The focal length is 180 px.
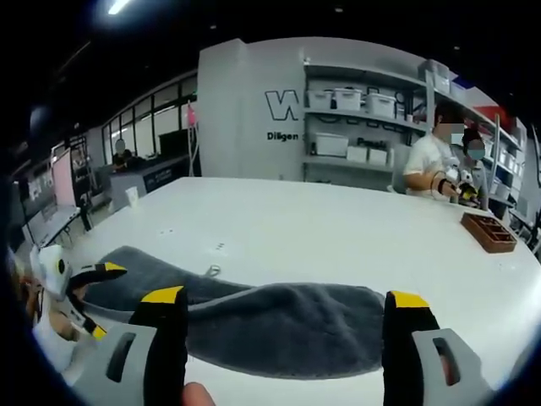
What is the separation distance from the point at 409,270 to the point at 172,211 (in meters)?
0.81

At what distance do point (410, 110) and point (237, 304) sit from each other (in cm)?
287.9

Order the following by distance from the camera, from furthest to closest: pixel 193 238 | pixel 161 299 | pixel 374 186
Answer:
pixel 374 186 > pixel 193 238 > pixel 161 299

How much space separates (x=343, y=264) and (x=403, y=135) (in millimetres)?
2569

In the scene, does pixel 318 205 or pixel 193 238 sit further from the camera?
pixel 318 205

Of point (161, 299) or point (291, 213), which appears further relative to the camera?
point (291, 213)

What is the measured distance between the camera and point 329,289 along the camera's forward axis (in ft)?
1.00

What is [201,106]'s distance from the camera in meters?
2.28

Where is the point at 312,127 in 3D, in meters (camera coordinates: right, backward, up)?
(0.455, -2.252, 1.160)

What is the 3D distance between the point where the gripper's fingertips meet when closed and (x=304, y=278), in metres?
0.24

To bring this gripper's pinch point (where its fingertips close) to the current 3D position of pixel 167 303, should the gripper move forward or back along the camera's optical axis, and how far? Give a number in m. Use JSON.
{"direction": "back", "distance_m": 0.057}

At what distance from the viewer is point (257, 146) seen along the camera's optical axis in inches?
99.85

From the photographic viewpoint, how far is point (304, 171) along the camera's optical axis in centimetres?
243.9

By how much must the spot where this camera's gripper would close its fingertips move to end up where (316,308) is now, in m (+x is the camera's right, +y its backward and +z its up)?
(0.052, -0.141, -0.110)

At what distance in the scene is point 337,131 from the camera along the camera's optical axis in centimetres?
220.2

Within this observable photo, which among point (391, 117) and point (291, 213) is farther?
point (391, 117)

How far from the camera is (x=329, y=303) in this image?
27.7 cm

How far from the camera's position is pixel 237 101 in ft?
7.39

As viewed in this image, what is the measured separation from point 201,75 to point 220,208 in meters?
2.72

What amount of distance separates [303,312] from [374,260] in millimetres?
232

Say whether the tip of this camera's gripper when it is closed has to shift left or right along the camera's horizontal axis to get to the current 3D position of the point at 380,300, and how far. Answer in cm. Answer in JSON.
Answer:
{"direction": "right", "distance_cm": 17.9}

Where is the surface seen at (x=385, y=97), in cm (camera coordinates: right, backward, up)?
(112.2, -135.4, 119.8)

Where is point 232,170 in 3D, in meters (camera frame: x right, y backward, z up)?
(-0.751, -2.714, 0.646)

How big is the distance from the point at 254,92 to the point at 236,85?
0.32 metres

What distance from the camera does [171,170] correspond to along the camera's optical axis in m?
2.21

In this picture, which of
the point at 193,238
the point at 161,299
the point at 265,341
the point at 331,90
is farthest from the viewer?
the point at 331,90

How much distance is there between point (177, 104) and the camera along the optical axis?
2.90m
